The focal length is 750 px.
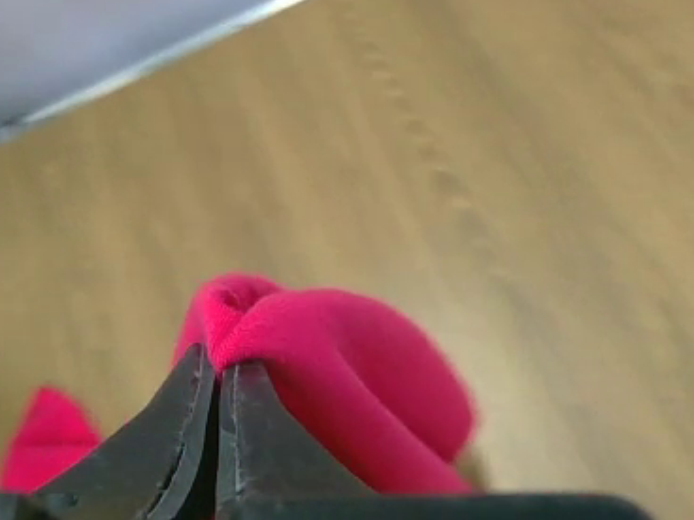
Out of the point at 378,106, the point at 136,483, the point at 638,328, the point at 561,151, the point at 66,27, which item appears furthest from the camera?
the point at 66,27

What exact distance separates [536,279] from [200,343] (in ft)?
1.27

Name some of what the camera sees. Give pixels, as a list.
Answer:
- shirt (349, 375)

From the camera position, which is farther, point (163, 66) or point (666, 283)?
point (163, 66)

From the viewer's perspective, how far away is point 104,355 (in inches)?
21.04

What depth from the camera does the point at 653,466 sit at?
43.5cm

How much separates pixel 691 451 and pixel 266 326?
1.225 feet

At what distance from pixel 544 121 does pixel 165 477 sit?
50.6cm

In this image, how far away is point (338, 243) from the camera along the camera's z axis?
21.09 inches

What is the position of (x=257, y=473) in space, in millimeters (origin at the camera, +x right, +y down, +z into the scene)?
(-10, 23, 81)

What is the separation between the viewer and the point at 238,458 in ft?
0.28

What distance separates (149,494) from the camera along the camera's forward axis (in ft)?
0.24

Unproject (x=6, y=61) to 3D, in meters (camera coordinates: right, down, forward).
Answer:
(-0.314, -0.185, 0.654)

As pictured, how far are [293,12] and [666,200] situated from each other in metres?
0.34

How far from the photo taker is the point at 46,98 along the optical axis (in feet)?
2.31

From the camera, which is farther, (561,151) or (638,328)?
(561,151)

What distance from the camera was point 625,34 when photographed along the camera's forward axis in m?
0.56

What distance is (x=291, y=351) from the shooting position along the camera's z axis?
0.14 m
